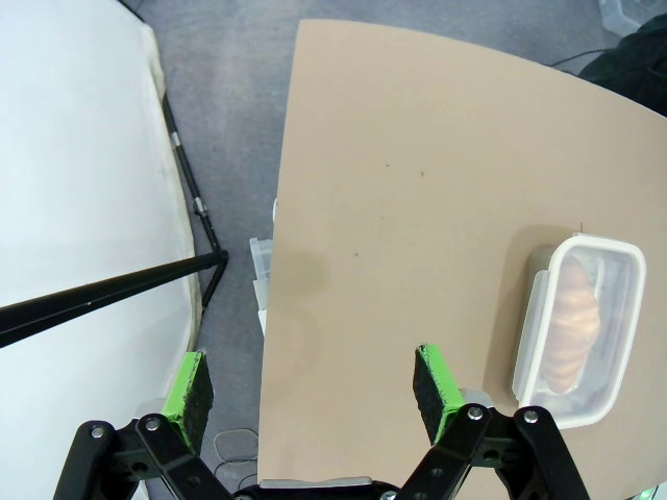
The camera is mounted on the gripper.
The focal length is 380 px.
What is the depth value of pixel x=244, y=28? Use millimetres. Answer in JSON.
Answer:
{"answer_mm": 1112}
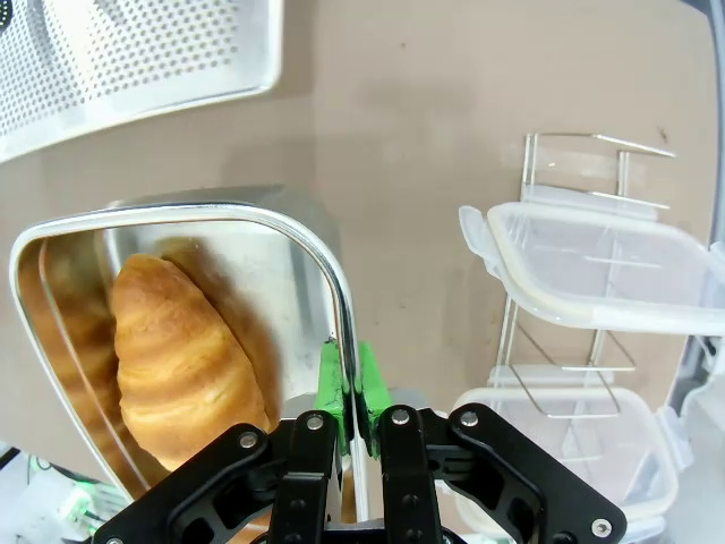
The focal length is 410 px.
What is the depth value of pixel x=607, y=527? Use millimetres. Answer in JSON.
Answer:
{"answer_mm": 64}
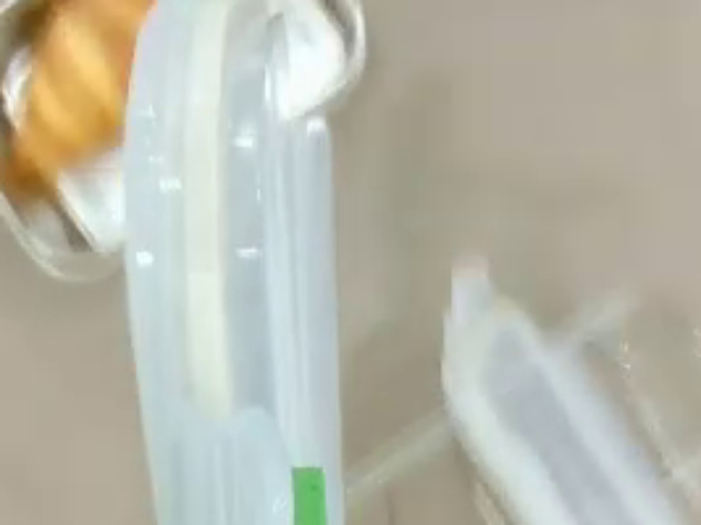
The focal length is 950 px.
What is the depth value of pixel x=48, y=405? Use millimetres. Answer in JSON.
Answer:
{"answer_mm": 485}
